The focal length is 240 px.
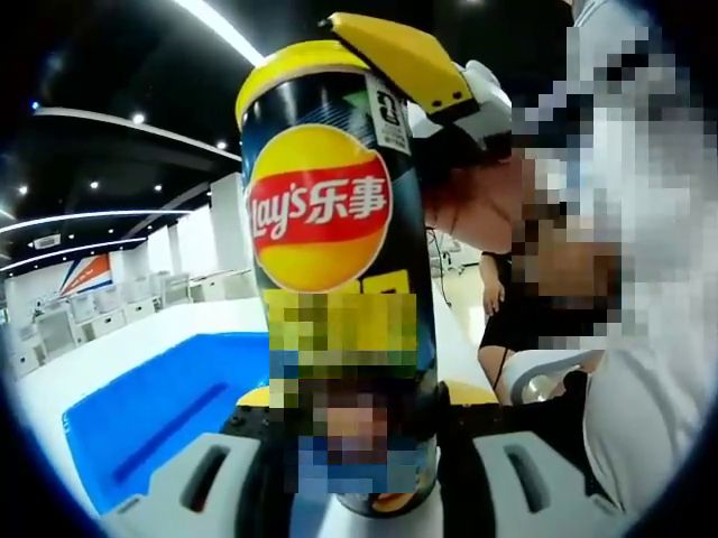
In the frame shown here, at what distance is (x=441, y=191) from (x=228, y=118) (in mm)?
3427

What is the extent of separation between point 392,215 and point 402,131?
0.100ft

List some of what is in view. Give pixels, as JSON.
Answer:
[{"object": "white table", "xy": [135, 336]}]

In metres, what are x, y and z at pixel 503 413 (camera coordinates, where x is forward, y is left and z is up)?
(0.066, -0.051, -0.052)

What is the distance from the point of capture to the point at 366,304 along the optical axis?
6.2 cm

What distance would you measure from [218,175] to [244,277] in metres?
2.247

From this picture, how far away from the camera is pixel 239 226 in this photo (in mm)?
3577

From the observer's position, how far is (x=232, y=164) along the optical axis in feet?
11.449

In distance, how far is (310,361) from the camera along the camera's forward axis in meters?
0.062

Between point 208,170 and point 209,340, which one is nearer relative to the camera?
point 209,340

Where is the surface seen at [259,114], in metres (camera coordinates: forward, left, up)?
(0.056, 0.034, 0.050)

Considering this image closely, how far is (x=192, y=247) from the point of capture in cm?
421.4

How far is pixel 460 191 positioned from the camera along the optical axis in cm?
14.0

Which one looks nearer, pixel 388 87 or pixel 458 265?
pixel 388 87

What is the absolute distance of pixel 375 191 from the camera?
0.194 feet

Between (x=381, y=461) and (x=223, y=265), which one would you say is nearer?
(x=381, y=461)

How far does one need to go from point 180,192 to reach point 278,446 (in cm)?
546.1

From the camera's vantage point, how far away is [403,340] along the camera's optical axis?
0.066 m
